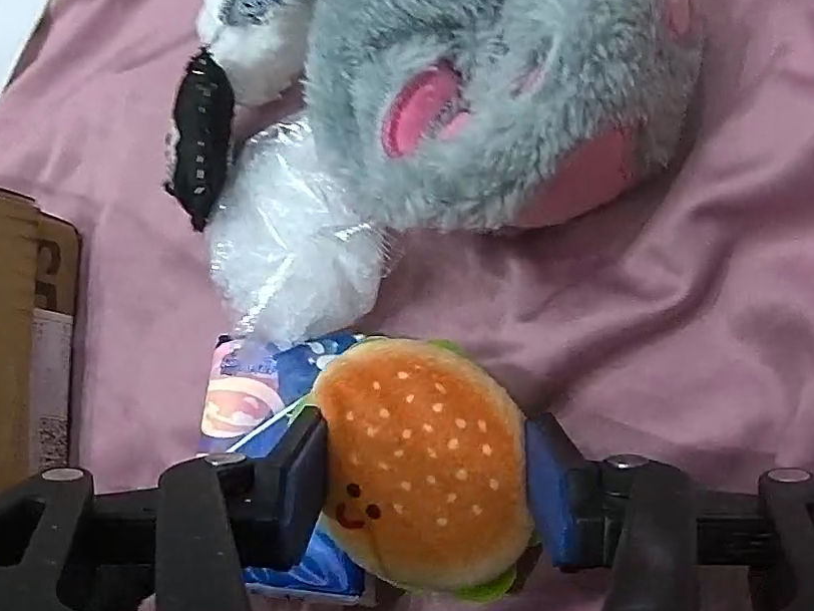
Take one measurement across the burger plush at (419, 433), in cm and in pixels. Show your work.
Physical size ≈ 4.8 cm
Endpoints: (411, 340), (434, 590)
Size in the image = √((434 - 411)² + (590 - 340)²) = 251 px
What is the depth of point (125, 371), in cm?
26.7
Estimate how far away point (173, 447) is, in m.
0.242
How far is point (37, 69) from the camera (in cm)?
38.2
